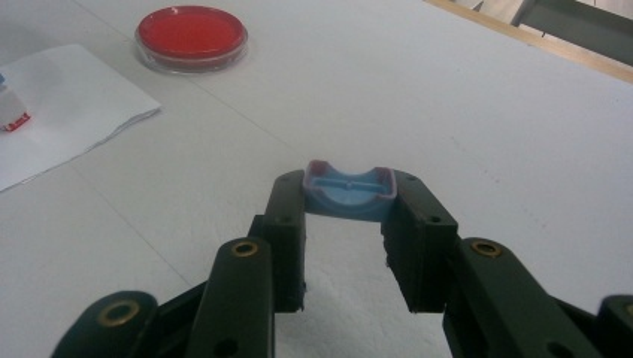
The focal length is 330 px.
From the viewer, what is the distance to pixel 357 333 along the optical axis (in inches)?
5.20

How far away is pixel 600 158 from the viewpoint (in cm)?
23.1

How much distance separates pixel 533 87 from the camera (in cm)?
28.3

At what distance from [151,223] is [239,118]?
85 millimetres

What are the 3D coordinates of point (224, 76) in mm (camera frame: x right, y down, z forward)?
(-65, -73, 232)

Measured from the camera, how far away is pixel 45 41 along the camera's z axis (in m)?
0.23

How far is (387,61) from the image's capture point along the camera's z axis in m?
0.28

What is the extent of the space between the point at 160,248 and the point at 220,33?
6.85 inches

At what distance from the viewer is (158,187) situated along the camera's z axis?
0.541 ft

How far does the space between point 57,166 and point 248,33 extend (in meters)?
0.18

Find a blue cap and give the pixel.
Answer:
(348,193)

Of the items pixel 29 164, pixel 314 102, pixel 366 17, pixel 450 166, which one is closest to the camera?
pixel 29 164

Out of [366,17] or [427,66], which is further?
[366,17]

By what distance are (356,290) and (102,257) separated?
4.35 inches

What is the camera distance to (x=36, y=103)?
0.602 feet

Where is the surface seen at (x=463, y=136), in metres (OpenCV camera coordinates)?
(0.103, -0.029, 0.225)

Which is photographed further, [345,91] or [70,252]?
[345,91]

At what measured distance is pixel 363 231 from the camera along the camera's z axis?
0.16m
